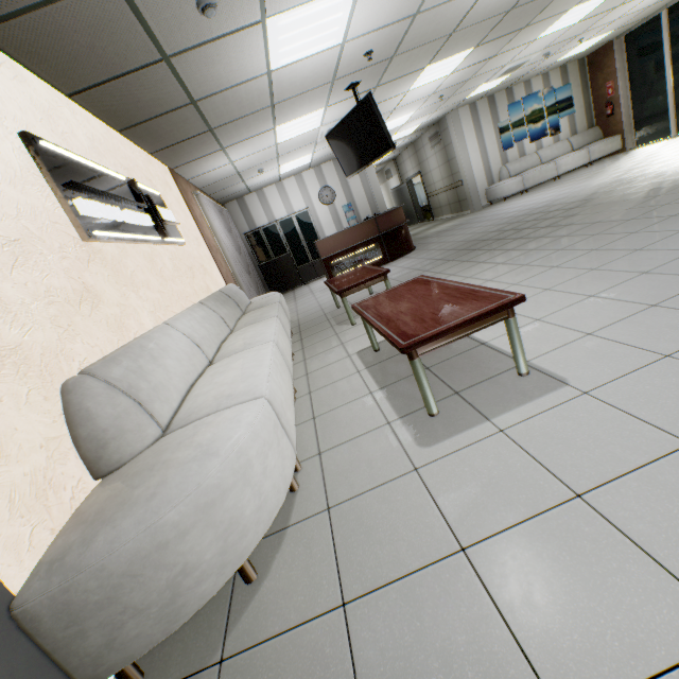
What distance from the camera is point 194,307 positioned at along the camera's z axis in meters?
3.76

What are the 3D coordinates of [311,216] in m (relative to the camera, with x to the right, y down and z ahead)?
(-0.89, -3.89, 10.77)

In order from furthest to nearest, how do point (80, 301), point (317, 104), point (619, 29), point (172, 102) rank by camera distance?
point (619, 29) > point (317, 104) > point (172, 102) > point (80, 301)

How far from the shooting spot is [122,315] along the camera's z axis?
8.41ft

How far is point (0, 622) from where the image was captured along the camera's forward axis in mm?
1082

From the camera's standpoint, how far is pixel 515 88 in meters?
11.2

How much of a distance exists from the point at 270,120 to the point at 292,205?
217 inches

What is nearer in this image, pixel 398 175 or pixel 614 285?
pixel 614 285

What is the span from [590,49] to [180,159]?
507 inches

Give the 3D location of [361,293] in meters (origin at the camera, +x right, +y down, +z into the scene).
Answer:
(0.42, -0.89, 6.57)

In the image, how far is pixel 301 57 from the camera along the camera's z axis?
13.7 ft

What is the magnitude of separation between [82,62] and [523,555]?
4.48 m

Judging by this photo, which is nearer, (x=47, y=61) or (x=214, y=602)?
(x=214, y=602)

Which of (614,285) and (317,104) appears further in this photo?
(317,104)

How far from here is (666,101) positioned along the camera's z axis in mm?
9883

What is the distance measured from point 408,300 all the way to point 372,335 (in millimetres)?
764

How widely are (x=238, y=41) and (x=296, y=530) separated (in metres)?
4.36

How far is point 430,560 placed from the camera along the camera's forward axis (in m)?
1.32

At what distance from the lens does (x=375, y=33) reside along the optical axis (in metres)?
4.32

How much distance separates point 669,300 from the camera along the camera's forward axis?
2318 mm

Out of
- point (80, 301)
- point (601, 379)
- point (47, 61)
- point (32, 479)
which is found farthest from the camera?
point (47, 61)

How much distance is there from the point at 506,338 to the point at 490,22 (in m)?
5.89

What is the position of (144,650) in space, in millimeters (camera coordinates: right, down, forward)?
(-713, 1140, 1243)
